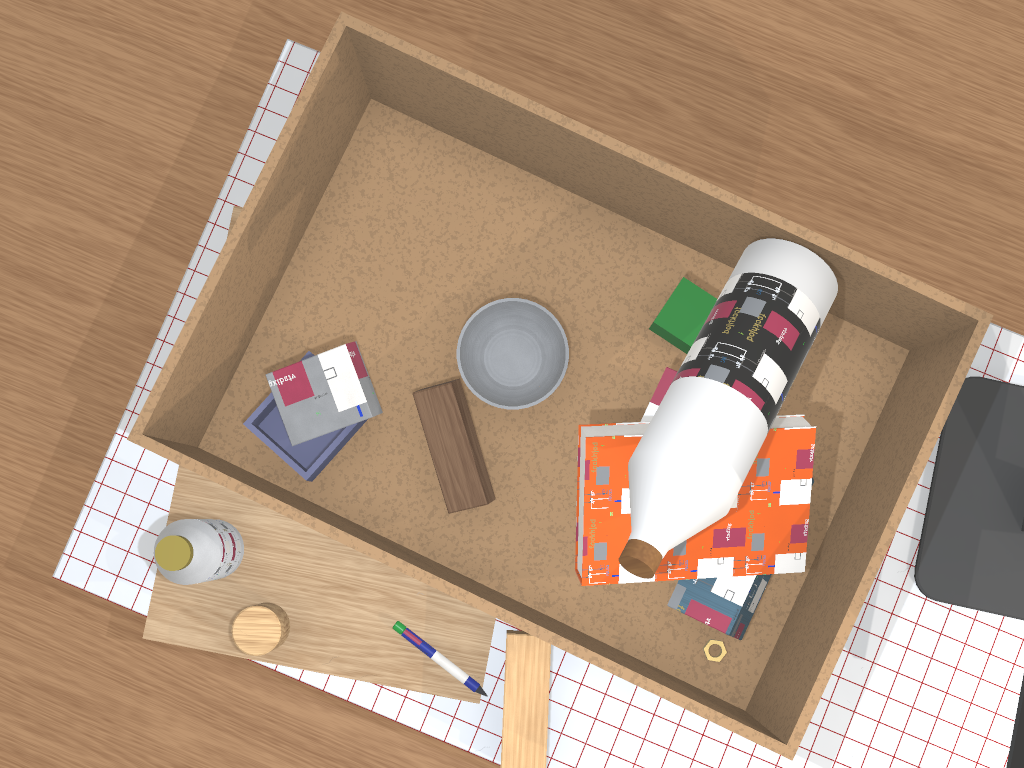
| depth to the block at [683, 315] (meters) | 1.40 |
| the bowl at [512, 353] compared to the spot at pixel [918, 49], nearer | bowl at [512, 353] |
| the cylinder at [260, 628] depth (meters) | 1.37 |
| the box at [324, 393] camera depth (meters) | 1.37 |
